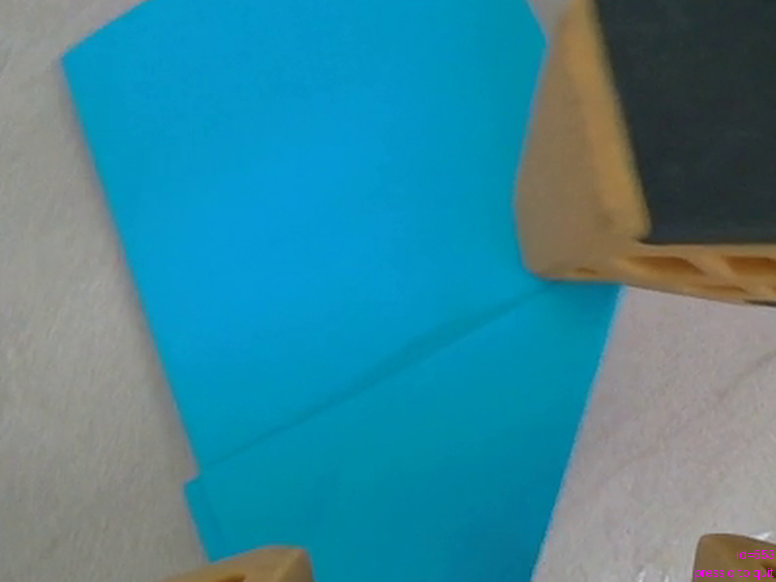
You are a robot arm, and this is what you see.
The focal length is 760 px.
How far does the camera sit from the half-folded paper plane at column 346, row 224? Approximately 16 cm.
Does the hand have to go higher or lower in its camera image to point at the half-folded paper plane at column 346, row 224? Up.
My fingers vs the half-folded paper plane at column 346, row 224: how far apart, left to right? Left by 3 cm.
